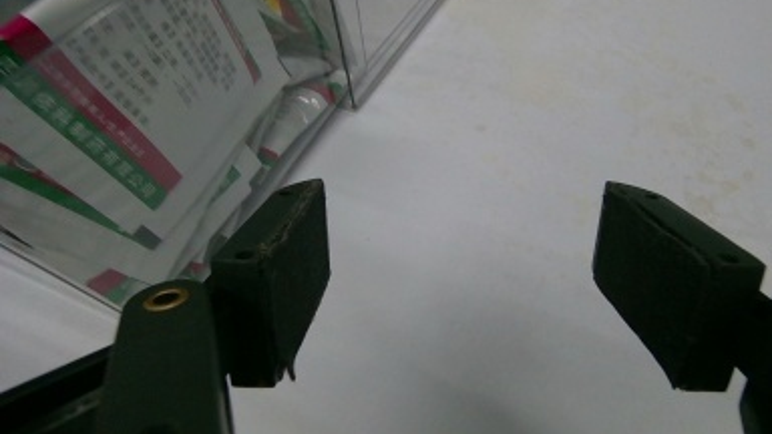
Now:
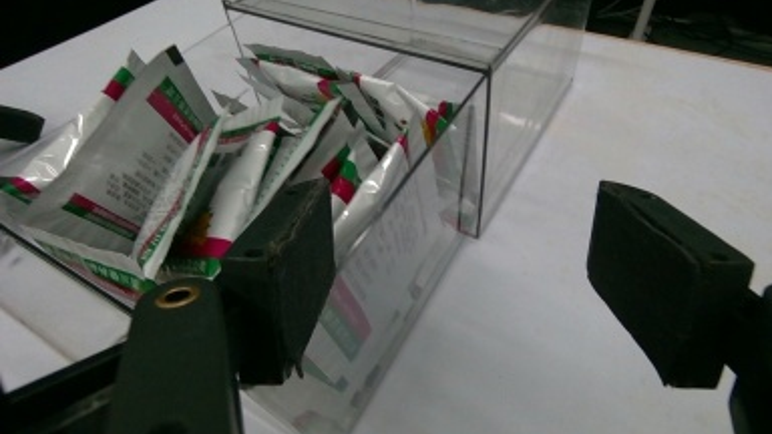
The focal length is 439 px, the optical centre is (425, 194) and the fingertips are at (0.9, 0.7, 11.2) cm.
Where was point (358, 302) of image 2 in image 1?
[135, 124]
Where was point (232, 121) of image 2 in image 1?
out of view
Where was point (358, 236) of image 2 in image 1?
[93, 15]
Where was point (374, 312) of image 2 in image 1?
[178, 151]
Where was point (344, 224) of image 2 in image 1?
[69, 0]
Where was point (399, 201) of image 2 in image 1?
out of view
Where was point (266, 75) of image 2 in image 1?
out of view
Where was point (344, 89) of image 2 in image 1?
out of view
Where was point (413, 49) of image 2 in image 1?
out of view
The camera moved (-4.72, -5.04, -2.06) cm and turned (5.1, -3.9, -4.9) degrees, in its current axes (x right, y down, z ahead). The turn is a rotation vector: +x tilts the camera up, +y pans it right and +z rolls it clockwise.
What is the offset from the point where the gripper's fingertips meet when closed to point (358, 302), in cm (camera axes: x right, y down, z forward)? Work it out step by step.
Same point in image 1: (135, 124)
Lens distortion: small
Without the rotation = (135, 124) rotated by (-5.1, 3.9, 4.9) degrees = (184, 144)
Parallax in x = 184 − 358 = -174 px
Pixels from centre = 184 − 425 = -241 px
Depth = (focal length × move right − pixels from centre × move ahead) / parallax = (439 × (-4.72) − (-241) × (-2.06)) / (-174) = (-2072.08 − 496.46) / (-174) = -2568.54 / (-174) = 14.8 cm
Right of the camera = (x − centre x) × depth / focal length = (358 − 425) × 14.8 / 439 = -2.3 cm
Down from the camera = (y − centre y) × depth / focal length = (302 − 194) × 14.8 / 439 = 3.6 cm
Offset = (right, down, depth) − fingertips = (-2.3, 3.6, 14.8) − (0.9, 0.7, 11.2) = (-3.2, 2.9, 3.6) cm
If I closed now, would that point be between the fingertips? no
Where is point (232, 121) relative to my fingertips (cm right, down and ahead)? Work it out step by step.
Same point in image 1: out of view, so can't triangulate
Depth ≈ 19.0 cm
Right of the camera = (x − centre x) × depth / focal length = (232 − 425) × 19.0 / 439 = -8.4 cm
Down from the camera = (y − centre y) × depth / focal length = (121 − 194) × 19.0 / 439 = -3.2 cm
Offset = (right, down, depth) − fingertips = (-8.4, -3.2, 19.0) − (0.9, 0.7, 11.2) = (-9.3, -3.9, 7.8) cm
If I closed now, would that point be between the fingertips? no
